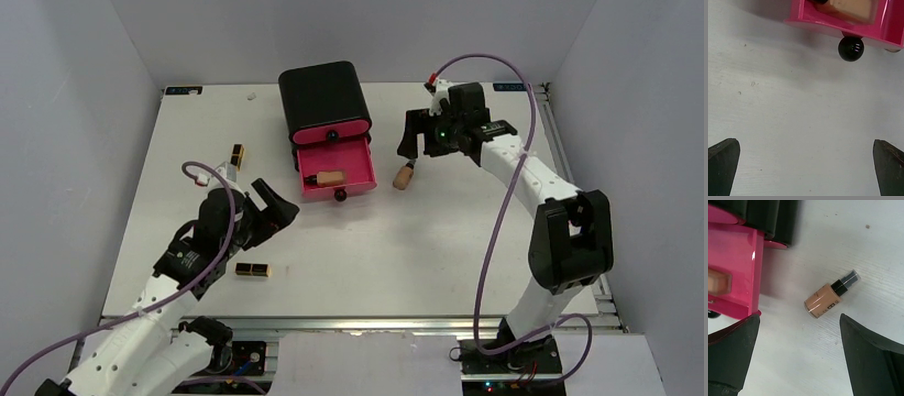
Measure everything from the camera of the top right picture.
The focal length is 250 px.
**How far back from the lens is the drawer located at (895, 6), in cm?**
It's about 33.9 cm away.

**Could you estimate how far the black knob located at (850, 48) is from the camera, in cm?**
Looks like 28.8 cm.

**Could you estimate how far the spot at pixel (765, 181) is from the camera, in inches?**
Estimated at 12.4 in.

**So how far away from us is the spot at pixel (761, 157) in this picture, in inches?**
That's 12.3 in.

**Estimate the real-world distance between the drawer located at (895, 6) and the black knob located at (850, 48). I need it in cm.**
~10.9 cm

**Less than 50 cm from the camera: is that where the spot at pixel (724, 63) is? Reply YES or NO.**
YES

